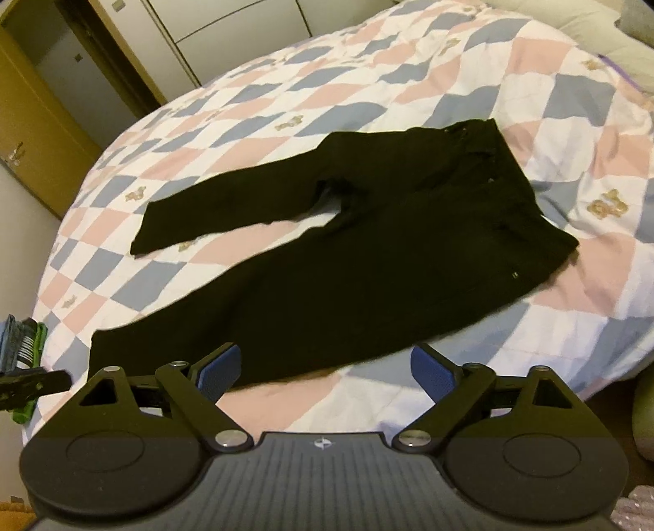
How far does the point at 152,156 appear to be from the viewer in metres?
0.851

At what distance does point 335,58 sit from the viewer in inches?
34.68

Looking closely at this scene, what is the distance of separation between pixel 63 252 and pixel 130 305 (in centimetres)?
57.7

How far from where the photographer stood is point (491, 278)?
0.334 m

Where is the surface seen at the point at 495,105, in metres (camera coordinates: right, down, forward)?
(0.332, -0.318, 0.481)

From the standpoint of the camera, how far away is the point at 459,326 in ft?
1.070

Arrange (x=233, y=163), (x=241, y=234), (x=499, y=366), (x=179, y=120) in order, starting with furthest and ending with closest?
(x=179, y=120), (x=233, y=163), (x=241, y=234), (x=499, y=366)

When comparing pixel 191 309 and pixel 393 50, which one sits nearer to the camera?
pixel 191 309

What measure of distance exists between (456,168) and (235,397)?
47.1 centimetres

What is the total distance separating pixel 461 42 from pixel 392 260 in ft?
1.976

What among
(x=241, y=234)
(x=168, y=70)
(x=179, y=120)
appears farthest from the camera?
(x=168, y=70)

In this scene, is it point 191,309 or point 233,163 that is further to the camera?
point 233,163

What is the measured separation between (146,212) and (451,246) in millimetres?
695

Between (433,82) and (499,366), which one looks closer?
(499,366)

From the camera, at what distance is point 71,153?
1.586 m

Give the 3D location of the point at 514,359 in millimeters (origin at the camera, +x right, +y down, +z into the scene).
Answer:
(212, 103, 288)

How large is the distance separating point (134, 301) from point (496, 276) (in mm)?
621

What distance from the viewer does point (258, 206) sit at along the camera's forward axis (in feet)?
1.810

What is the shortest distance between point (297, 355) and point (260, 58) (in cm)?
132.3

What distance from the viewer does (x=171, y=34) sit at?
153.0cm

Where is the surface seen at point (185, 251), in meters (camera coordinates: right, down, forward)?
(-0.277, -0.029, 0.558)

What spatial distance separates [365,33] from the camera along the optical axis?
0.933m

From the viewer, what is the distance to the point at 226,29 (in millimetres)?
1646
